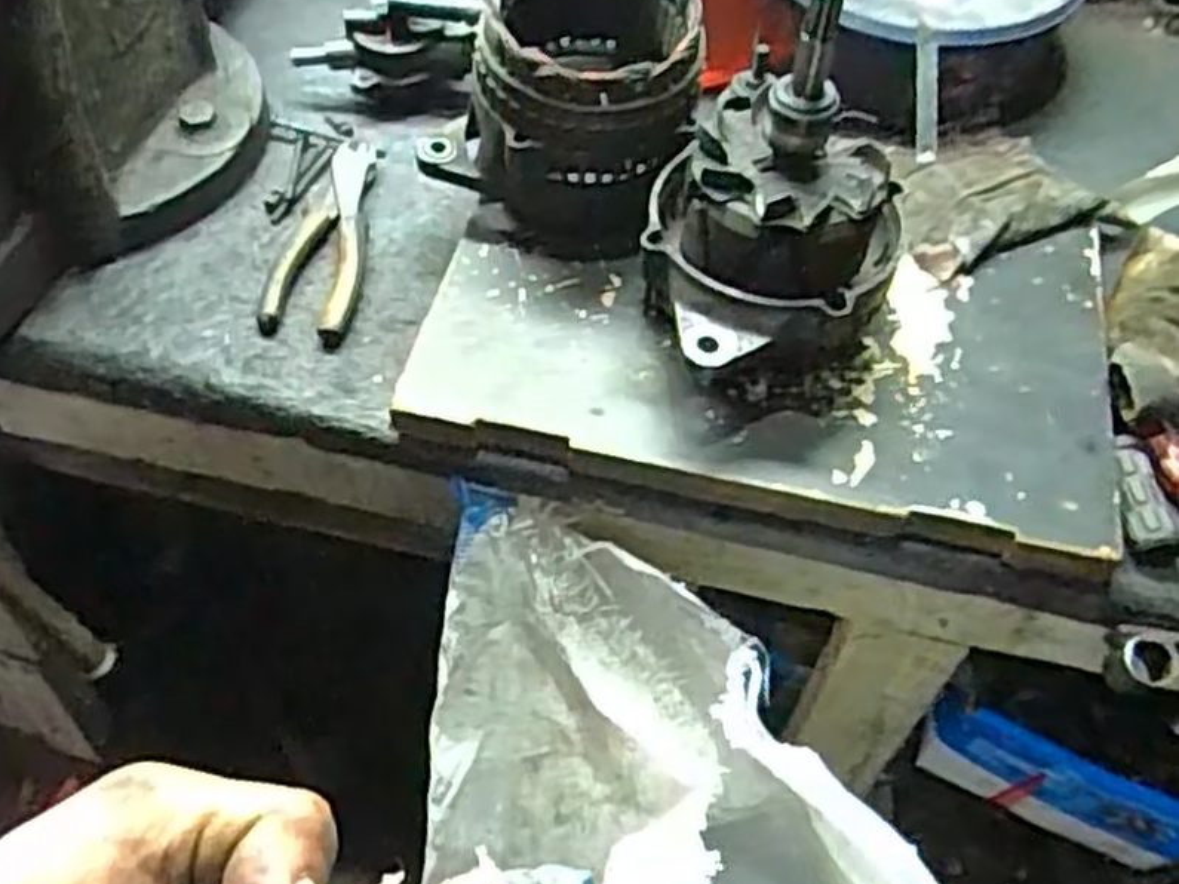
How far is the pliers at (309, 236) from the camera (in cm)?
69.6
